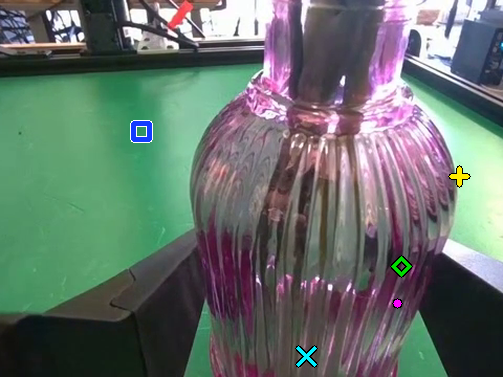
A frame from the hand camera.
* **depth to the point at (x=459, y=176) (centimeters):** 22.9
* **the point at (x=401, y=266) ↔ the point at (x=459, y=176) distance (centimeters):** 20.1
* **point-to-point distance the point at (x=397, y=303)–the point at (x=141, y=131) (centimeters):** 26.7
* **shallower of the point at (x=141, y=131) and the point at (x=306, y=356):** point at (x=306, y=356)
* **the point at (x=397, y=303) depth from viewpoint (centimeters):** 7.3
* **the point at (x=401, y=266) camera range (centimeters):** 6.8
